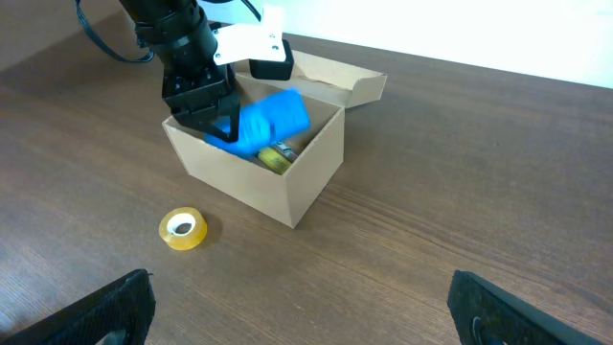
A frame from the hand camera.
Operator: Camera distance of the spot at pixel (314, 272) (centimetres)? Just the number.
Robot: 35.7
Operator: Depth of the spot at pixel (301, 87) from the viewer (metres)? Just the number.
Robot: 0.481
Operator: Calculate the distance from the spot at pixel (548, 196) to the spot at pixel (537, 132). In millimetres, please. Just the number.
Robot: 129
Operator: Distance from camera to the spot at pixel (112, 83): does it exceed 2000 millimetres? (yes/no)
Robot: no
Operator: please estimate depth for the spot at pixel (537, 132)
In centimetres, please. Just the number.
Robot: 47.6
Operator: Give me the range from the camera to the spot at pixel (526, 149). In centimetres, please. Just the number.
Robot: 45.6
